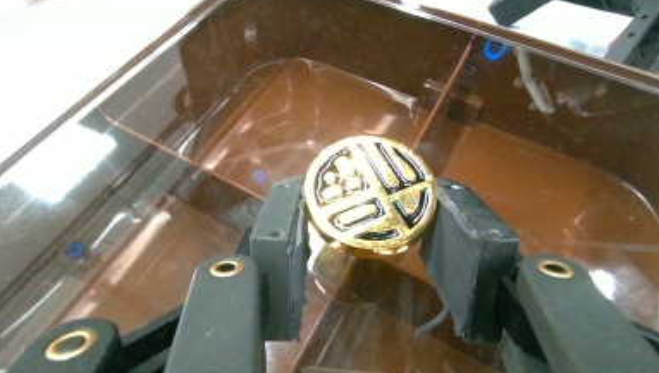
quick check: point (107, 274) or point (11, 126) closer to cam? point (107, 274)
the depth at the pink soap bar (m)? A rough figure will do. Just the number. no pink soap bar visible
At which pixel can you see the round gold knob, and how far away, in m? (370, 195), 0.09 m
